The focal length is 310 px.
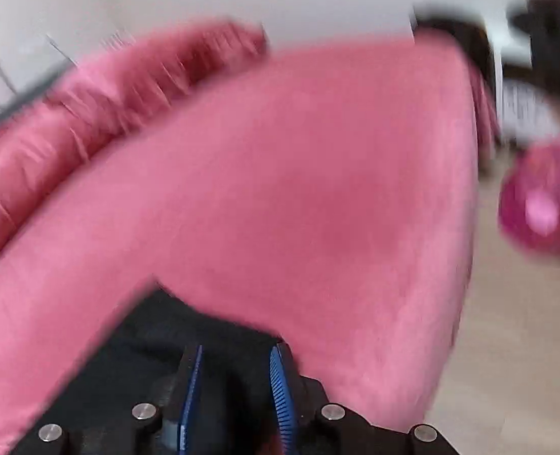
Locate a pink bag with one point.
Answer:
(551, 210)

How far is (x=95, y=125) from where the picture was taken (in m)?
0.611

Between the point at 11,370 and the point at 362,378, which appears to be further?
the point at 11,370

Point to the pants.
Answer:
[155, 332]

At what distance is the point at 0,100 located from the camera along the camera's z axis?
118.7 centimetres

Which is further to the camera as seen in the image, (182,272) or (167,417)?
(182,272)

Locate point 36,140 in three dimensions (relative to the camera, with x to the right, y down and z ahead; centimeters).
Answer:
(-56.7, -23.5, 56.3)

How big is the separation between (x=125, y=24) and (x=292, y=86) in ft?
6.124

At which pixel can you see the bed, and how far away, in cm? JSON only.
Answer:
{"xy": [287, 195], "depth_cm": 34.0}

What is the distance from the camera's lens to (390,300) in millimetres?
214

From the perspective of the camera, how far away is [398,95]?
489 mm

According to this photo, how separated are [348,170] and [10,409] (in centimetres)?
47.1

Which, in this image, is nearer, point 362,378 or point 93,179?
point 362,378

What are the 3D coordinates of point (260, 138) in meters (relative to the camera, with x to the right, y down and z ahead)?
(-0.027, -0.136, 0.465)

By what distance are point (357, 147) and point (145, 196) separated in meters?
0.311

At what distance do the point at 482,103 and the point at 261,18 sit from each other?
1.117m

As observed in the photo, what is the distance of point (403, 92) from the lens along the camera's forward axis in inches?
19.51

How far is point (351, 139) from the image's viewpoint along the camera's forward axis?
0.399m

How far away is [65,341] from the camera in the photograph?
26.0cm

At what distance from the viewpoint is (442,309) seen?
20.1 cm
